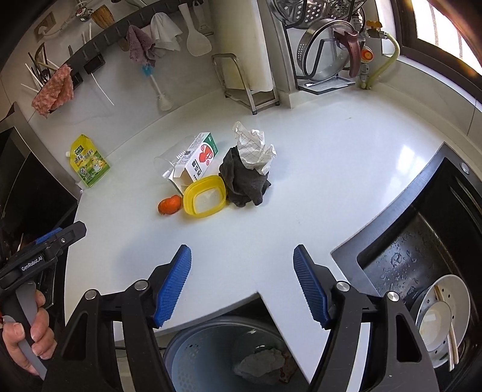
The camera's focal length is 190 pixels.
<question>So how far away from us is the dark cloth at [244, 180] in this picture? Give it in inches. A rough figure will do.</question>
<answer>Around 10 in.</answer>
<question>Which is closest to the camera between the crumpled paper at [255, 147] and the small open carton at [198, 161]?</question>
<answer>The crumpled paper is closer to the camera.</answer>
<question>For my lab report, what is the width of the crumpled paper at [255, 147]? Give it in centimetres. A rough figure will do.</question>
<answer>Approximately 5 cm.</answer>
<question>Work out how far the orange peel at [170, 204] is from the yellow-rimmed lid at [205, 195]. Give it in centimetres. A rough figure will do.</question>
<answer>I get 6 cm.</answer>
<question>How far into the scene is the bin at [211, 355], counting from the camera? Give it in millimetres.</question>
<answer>About 325 mm from the camera.</answer>
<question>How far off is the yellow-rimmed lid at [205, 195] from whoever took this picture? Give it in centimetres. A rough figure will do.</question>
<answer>The depth is 31 cm.</answer>
